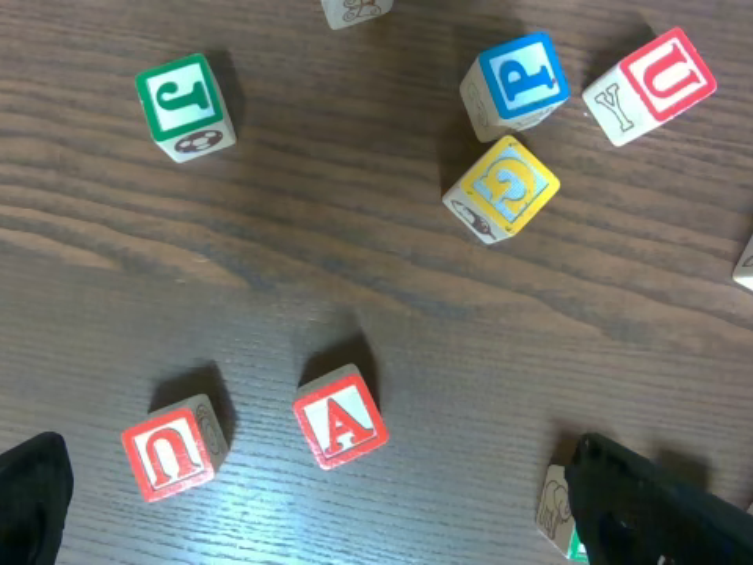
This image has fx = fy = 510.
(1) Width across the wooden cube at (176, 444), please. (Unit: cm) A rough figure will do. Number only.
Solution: 4
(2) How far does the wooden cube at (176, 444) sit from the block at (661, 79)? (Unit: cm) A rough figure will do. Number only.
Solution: 24
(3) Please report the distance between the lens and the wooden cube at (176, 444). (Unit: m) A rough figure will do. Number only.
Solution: 0.20
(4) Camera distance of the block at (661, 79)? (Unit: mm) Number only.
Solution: 201
